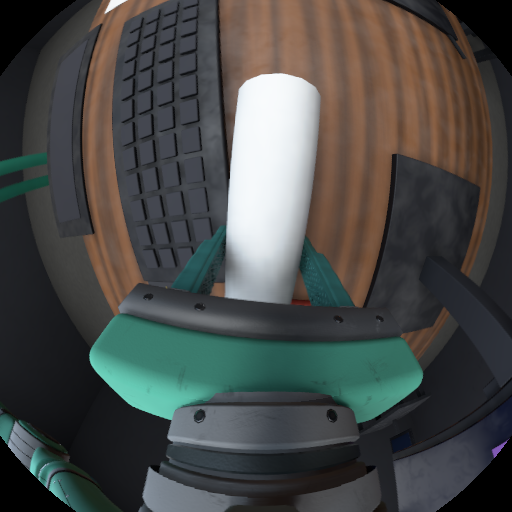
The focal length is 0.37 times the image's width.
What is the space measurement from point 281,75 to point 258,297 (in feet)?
0.535

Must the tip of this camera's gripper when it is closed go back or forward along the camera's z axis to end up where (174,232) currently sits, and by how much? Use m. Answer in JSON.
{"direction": "forward", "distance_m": 0.043}

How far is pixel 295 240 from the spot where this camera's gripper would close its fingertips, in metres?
0.075

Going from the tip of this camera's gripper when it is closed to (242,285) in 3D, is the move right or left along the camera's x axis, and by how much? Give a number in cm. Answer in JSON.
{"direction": "left", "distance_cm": 1.8}

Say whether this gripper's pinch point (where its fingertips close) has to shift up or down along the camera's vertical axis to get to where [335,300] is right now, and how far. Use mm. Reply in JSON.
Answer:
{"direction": "down", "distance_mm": 44}

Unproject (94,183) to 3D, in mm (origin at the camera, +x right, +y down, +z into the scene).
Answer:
(-309, -139, 248)

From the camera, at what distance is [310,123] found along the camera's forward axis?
0.103 meters

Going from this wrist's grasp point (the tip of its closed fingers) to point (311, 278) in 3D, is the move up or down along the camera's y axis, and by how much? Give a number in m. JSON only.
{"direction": "down", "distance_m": 0.035}

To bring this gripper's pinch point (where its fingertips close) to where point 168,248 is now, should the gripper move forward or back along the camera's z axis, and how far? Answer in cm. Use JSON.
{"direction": "forward", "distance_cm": 5.8}

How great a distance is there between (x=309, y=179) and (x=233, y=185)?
0.182 ft

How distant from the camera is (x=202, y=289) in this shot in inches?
4.12

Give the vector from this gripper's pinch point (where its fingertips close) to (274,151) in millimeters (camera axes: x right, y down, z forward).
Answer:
(4, -47, -104)

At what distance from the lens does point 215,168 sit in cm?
21.7

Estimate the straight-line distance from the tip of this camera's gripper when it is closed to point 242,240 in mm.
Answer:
75

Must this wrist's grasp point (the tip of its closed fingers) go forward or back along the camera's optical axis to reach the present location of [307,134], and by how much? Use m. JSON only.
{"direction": "back", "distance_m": 0.102}

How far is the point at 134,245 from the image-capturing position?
0.276 metres

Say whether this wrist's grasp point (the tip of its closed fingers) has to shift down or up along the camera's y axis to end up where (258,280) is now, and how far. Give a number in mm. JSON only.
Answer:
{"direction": "down", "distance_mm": 36}

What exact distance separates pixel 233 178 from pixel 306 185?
0.053 m

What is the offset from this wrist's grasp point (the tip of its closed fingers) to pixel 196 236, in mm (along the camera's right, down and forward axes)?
(-90, -9, 43)

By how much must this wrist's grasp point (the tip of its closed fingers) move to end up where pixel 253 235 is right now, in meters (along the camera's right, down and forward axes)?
(-0.010, 0.004, -0.079)
